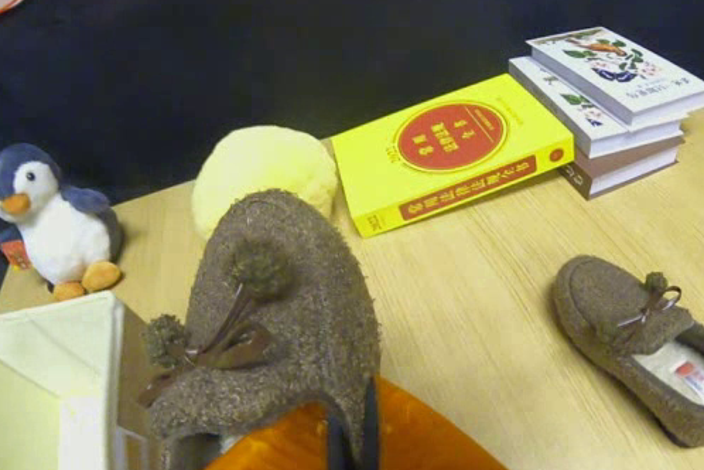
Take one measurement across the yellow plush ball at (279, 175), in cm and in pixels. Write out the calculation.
True size ≈ 15.7 cm
Endpoints: (193, 187), (337, 168)
Size in pixels = √((337 - 193)² + (187 - 168)²) = 145 px
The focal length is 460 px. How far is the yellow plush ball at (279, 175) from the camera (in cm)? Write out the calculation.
Depth = focal length × true size / size in pixels = 460 × 15.7 / 145 = 49.8 cm
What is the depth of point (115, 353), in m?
0.247
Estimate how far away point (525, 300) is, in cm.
40.1
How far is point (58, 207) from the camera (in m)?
0.478
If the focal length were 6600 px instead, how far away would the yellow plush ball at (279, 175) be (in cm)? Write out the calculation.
Depth = focal length × true size / size in pixels = 6600 × 15.7 / 145 = 714.6 cm
